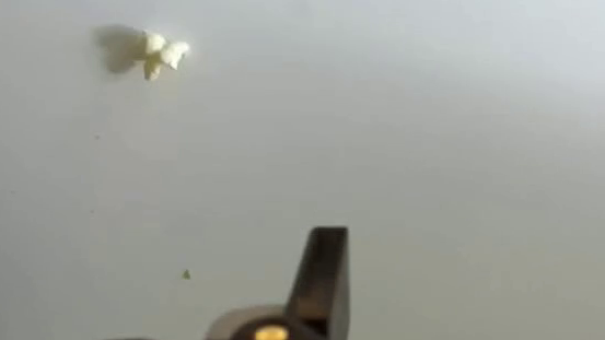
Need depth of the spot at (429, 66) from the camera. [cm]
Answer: Estimated at 42.1 cm.
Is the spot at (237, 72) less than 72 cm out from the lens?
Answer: yes
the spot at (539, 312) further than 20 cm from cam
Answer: yes
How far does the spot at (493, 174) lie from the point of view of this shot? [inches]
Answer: Its depth is about 16.9 in.
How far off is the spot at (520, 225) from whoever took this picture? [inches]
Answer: 17.0 in, roughly.
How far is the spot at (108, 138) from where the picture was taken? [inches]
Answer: Somewhere near 17.2 in.
